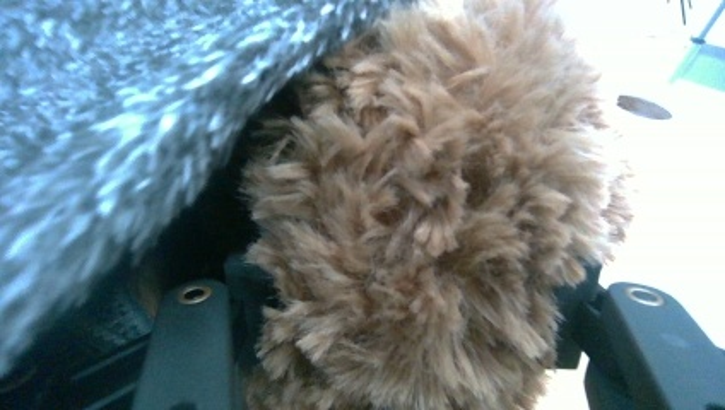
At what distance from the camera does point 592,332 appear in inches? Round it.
The distance between the lens and point 592,332 is 3in.

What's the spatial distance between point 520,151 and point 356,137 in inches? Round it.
Taking depth into account, point 520,151 and point 356,137 are 1in apart.

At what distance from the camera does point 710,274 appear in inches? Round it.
Point 710,274 has a depth from the camera of 7in.

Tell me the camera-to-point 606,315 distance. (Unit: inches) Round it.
From where the picture was taken, point 606,315 is about 3in away.

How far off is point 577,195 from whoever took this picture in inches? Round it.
Measured from the camera, point 577,195 is 3in away.

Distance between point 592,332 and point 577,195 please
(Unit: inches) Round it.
Taking depth into account, point 592,332 and point 577,195 are 1in apart.

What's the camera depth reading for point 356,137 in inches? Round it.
From the lens, point 356,137 is about 3in away.

